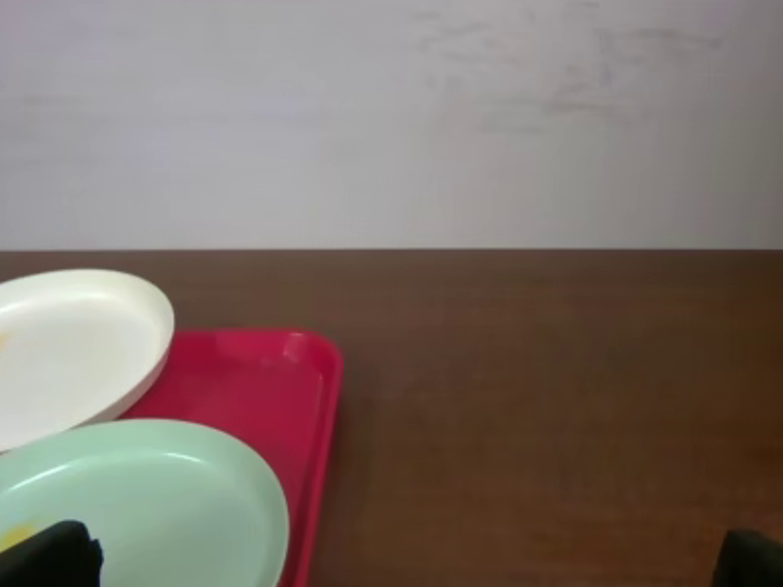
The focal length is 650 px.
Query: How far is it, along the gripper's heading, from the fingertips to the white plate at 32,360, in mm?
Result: Around 315 mm to go.
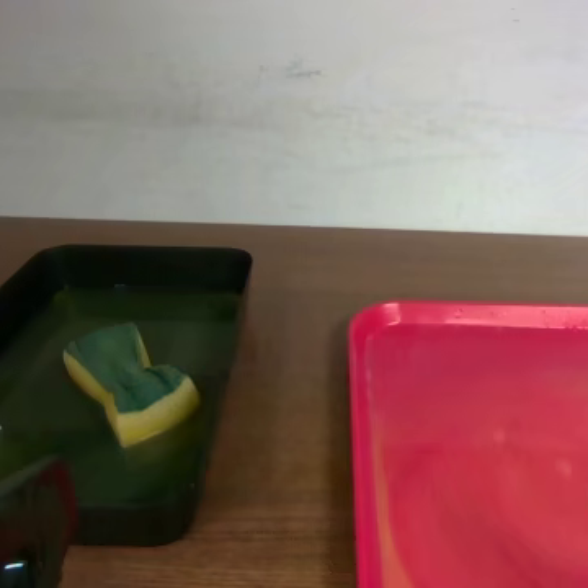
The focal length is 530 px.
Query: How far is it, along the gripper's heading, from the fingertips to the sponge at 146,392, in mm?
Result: Around 191 mm to go.
